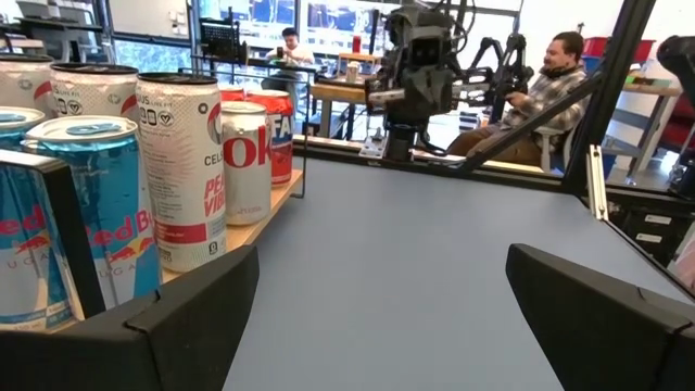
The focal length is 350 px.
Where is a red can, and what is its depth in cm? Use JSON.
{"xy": [274, 99], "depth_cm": 43.4}
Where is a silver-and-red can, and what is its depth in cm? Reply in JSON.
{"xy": [247, 131], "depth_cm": 33.0}
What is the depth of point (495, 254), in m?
0.477
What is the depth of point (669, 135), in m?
3.726
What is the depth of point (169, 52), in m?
4.707
